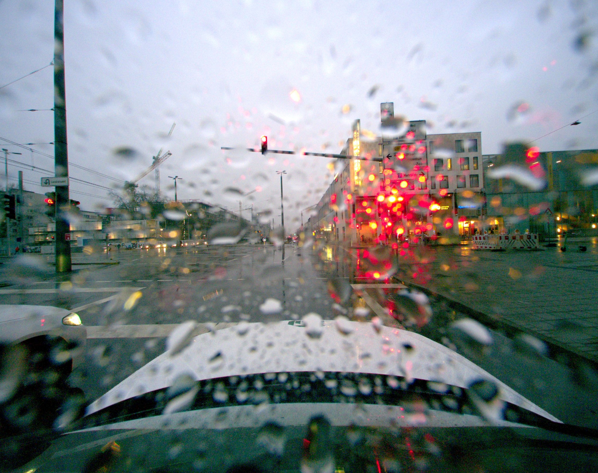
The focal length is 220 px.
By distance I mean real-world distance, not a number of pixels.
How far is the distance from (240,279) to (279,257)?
3200 centimetres

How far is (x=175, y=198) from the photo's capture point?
46312mm

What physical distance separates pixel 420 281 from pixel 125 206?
91969 mm

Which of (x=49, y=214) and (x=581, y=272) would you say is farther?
(x=49, y=214)

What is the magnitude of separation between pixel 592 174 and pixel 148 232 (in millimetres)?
109864

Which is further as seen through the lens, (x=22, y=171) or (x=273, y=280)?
(x=22, y=171)

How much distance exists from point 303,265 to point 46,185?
39.9 ft

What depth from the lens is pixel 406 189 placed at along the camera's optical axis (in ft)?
147

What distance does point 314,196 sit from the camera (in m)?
56.3

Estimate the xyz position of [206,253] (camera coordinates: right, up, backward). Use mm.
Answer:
(-18110, -3278, -41884)

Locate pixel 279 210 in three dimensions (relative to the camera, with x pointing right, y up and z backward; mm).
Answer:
(-4282, 4250, -39838)

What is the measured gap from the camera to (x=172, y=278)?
8.18 metres

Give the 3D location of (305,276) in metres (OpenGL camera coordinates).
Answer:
(0.08, -1.51, -8.26)

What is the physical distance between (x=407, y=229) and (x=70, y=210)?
46594 mm

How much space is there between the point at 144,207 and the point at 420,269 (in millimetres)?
87141

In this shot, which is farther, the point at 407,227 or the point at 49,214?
the point at 407,227

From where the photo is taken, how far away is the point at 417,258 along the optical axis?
41.7 feet

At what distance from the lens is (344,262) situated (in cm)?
5602

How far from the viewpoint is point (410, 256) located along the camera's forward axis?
46.0 feet

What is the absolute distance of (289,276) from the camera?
326 inches

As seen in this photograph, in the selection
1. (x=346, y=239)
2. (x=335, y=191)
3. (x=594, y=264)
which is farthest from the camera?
(x=335, y=191)

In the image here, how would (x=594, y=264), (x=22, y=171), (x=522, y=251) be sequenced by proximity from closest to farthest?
(x=594, y=264) → (x=22, y=171) → (x=522, y=251)

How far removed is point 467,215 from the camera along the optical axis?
47360 millimetres
